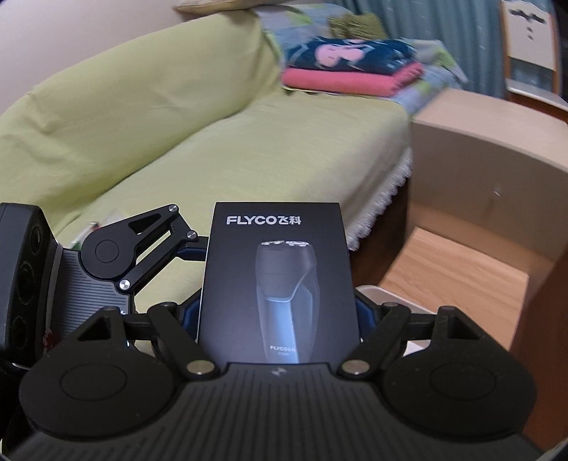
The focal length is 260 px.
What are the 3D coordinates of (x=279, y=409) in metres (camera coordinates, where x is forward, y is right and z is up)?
(0.044, 0.000, -0.036)

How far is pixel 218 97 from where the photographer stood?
2.869ft

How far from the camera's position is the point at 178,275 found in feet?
1.242

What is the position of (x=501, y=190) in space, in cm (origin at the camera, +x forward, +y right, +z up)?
(35.6, 40.6, 7.1)

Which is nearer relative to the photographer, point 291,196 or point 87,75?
point 291,196

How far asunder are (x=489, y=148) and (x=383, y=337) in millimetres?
459

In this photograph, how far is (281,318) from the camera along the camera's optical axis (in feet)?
0.343

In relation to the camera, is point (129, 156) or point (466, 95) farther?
point (129, 156)

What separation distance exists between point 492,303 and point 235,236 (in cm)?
53.5

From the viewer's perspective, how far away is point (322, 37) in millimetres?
1022

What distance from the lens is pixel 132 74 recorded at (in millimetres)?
640

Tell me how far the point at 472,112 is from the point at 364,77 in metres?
0.469

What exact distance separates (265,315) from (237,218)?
4.8 centimetres

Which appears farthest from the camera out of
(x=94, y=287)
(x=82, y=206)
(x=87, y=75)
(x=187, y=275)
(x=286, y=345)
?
(x=82, y=206)

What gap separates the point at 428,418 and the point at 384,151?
726mm

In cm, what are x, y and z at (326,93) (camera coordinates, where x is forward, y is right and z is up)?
(90.0, 17.6, 51.5)

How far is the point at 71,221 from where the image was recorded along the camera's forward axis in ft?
2.168

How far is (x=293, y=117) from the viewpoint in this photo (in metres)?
0.727

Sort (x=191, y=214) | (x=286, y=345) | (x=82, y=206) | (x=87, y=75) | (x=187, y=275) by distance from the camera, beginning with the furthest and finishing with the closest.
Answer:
(x=82, y=206), (x=87, y=75), (x=191, y=214), (x=187, y=275), (x=286, y=345)

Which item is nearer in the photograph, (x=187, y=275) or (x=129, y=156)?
(x=187, y=275)

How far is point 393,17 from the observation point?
120.5 cm

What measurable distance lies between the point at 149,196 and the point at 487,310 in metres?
0.790

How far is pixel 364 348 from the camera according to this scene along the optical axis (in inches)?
2.59
